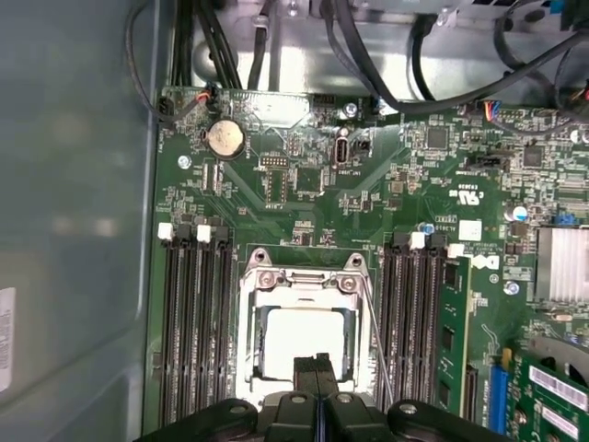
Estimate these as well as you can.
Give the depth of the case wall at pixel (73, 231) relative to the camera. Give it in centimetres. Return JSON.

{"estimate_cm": 13.7}

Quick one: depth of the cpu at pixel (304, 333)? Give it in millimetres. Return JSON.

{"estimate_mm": 203}

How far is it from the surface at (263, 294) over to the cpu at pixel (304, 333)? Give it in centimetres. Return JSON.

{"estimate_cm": 3.1}

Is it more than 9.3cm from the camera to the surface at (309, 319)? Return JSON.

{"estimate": true}

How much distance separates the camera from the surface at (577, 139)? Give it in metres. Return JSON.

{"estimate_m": 0.215}

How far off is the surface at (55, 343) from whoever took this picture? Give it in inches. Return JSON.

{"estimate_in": 5.1}

